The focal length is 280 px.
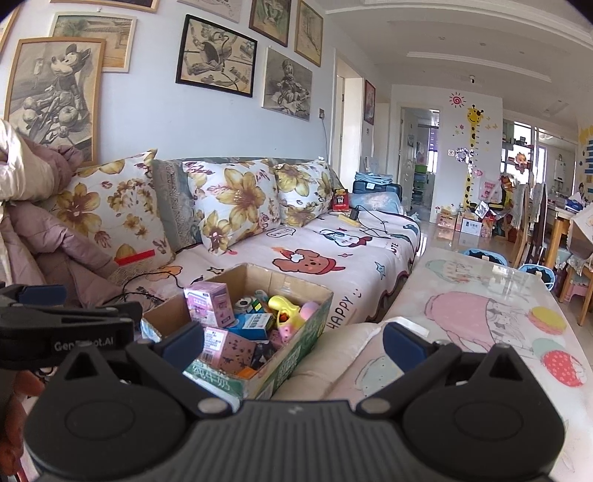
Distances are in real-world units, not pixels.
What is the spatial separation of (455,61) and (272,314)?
343.6 cm

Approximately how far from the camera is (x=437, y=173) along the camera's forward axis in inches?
134.50

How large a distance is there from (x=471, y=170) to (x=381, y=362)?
3.87 m

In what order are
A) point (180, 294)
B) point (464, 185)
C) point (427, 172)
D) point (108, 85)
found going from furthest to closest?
point (427, 172) → point (464, 185) → point (108, 85) → point (180, 294)

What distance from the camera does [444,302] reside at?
0.61 m

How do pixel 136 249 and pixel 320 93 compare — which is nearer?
pixel 136 249

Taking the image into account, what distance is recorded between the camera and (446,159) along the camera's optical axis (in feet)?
10.80

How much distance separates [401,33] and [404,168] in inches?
86.24

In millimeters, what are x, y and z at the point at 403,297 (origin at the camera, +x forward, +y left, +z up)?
(630, -263, -90)

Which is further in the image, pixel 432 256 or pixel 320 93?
pixel 320 93

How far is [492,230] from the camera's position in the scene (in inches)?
126.46

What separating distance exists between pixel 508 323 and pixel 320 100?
1.97m

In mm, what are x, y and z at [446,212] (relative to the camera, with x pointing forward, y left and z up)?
(3424, -2130, 673)

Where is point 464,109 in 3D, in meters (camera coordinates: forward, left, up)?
(2.918, -2.412, 2.136)

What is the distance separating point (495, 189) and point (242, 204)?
3.62m

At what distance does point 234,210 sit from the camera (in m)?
1.01

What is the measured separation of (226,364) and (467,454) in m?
0.33

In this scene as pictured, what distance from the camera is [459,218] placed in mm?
3284

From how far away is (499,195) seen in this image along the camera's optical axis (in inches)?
115.72

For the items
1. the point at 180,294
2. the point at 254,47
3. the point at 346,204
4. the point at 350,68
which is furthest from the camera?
the point at 350,68

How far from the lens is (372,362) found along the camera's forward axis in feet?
1.35

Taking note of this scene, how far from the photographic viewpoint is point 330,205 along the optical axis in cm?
183.0

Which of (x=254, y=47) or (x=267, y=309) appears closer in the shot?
(x=267, y=309)
